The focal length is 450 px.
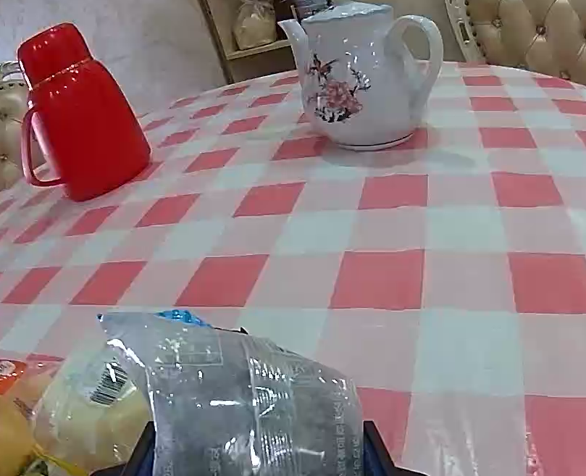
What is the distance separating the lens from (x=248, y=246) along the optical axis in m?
0.341

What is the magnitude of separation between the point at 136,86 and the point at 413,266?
1210mm

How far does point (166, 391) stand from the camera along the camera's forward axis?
9.8 centimetres

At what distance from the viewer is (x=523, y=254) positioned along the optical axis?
26.2cm

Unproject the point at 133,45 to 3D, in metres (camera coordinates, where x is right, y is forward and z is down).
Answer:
(-0.442, 1.164, -0.580)

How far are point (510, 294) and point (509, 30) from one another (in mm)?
1016

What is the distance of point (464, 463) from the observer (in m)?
0.160

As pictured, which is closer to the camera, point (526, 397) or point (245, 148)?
point (526, 397)

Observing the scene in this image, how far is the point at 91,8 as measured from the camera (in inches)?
44.10

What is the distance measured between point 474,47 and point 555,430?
114.7cm

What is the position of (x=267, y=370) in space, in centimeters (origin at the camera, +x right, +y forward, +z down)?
(-0.6, 11.0, 3.4)

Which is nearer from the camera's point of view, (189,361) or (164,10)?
(189,361)

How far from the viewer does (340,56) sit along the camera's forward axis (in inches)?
15.50

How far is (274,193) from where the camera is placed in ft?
1.334

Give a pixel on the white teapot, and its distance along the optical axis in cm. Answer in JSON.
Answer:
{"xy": [356, 72], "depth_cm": 39.2}

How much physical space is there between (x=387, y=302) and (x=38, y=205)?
22.59 inches

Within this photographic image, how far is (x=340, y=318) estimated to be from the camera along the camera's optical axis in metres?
0.252

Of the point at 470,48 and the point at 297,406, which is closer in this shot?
the point at 297,406

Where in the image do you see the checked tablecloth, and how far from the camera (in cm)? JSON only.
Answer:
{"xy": [547, 274], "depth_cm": 24.1}
